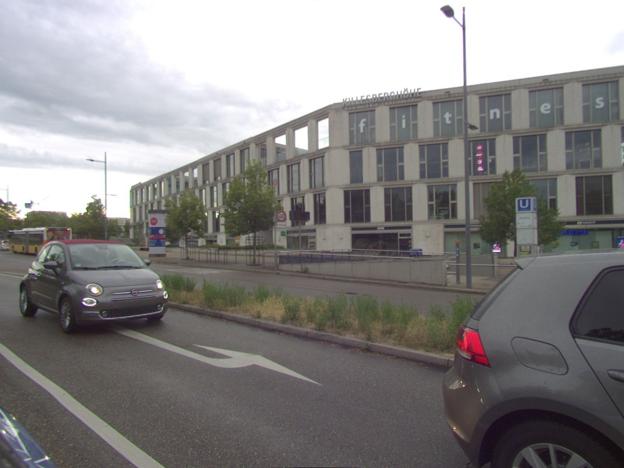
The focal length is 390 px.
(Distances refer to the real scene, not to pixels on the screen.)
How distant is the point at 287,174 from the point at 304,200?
4822mm

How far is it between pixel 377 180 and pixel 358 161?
4.84 metres

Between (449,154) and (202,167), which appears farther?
(202,167)

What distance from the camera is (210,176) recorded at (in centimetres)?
6267

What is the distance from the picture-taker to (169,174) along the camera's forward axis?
7696 centimetres

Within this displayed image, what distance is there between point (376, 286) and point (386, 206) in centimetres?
2415

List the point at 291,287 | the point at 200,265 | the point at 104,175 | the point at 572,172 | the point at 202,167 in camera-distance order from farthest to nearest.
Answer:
the point at 202,167 → the point at 104,175 → the point at 572,172 → the point at 200,265 → the point at 291,287

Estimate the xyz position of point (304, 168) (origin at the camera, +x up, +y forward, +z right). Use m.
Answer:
(7.28, 44.20, -0.86)

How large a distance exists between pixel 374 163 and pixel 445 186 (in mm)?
7368

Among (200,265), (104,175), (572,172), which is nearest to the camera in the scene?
(200,265)

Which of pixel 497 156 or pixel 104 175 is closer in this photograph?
pixel 497 156

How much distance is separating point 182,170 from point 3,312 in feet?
221

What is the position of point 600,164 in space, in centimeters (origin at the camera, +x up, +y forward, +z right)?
(587, 3323, 2504)

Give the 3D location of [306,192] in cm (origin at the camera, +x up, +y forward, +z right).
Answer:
(458, 4377, -58)

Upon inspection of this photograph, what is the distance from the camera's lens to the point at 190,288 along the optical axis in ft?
35.8

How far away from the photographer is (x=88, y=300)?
6.34 m

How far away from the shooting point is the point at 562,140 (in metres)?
34.0

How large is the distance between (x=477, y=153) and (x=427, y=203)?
21.1 ft

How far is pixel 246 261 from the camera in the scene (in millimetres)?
30402

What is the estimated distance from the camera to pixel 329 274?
18.8 m

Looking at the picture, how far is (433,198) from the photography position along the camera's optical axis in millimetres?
41868

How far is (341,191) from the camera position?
40436 mm

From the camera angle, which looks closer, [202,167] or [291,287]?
[291,287]
